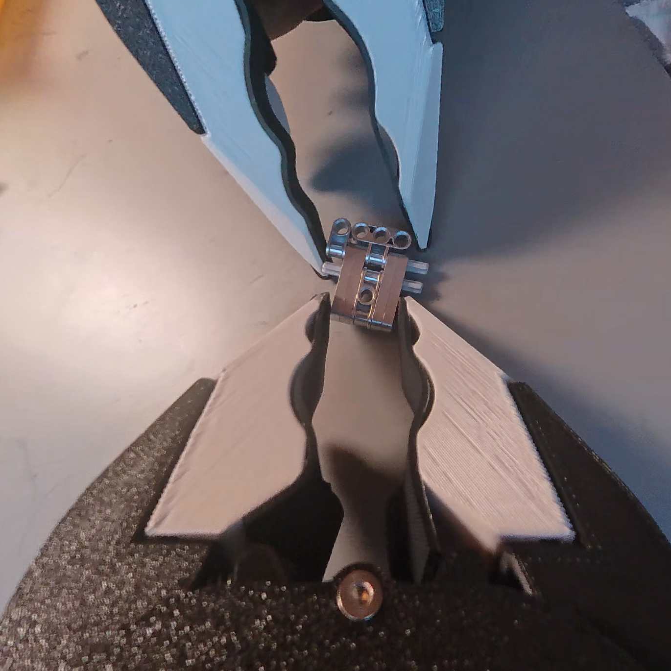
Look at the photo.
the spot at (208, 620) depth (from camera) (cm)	5.0
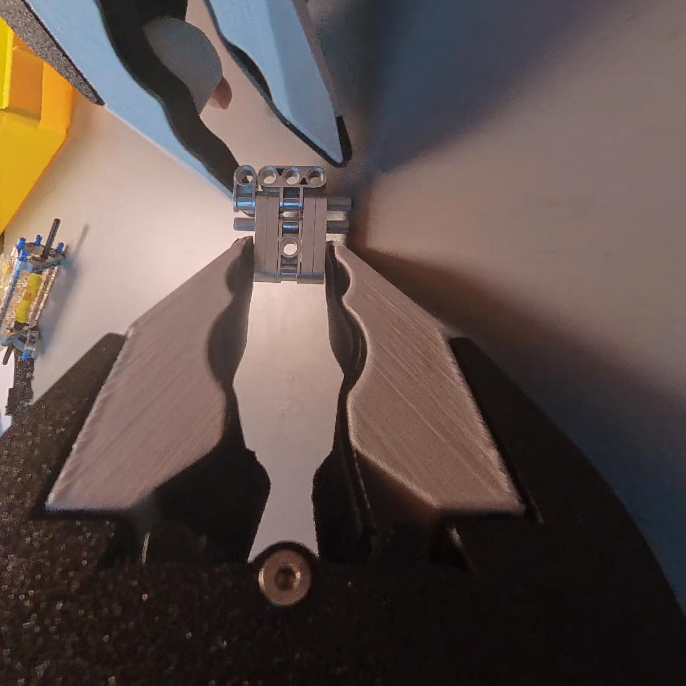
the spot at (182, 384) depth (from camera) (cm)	8.2
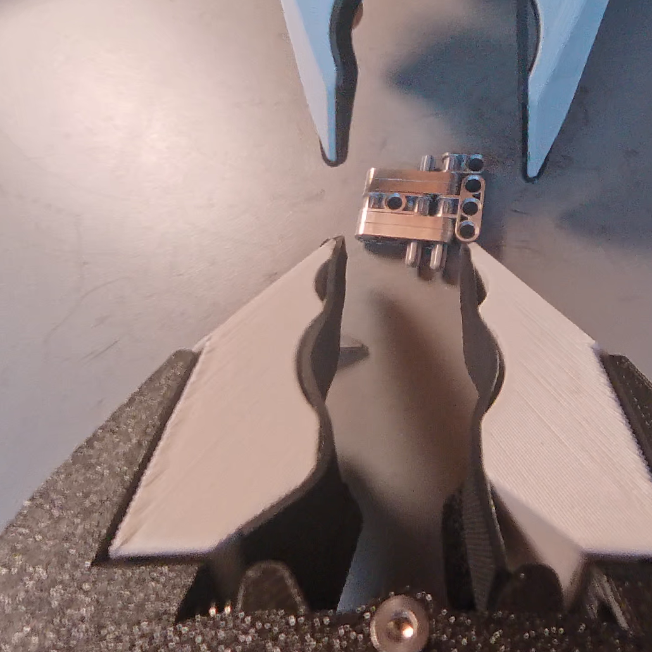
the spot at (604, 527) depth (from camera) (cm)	6.2
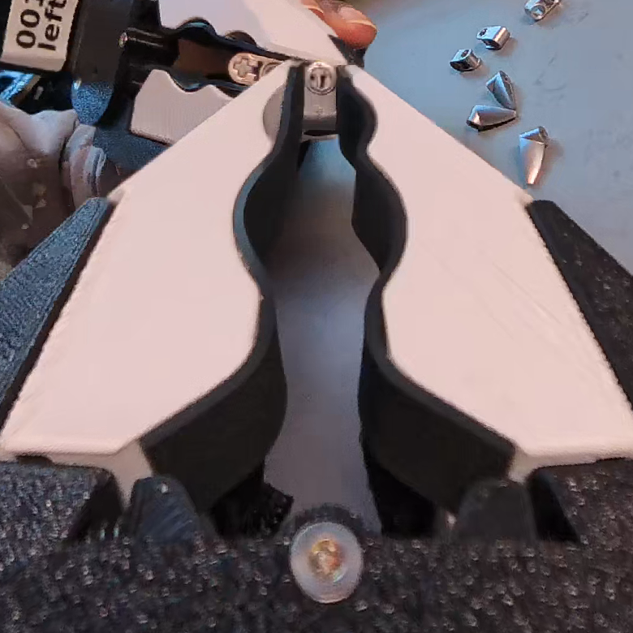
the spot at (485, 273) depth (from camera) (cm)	8.5
